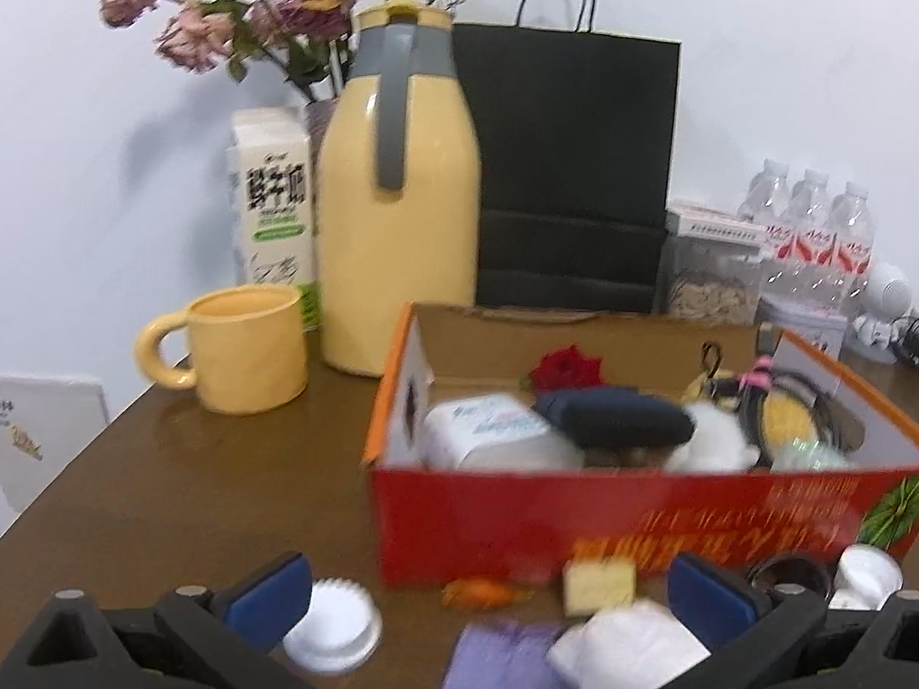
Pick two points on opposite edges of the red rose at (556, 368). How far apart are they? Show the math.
Actual size ~ 5.4 cm
Opposite edges: (531, 371), (600, 364)
Size in pixels = sqrt((600 - 531)**2 + (371 - 364)**2) = 69 px
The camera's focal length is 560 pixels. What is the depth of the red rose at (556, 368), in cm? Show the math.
Depth = focal length * actual size / size in pixels = 560 * 5.4 / 69 = 43.8 cm
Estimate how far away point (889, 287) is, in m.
0.590
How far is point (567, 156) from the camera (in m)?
0.514
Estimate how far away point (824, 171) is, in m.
0.591
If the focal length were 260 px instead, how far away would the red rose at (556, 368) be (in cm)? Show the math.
Depth = focal length * actual size / size in pixels = 260 * 5.4 / 69 = 20.3 cm
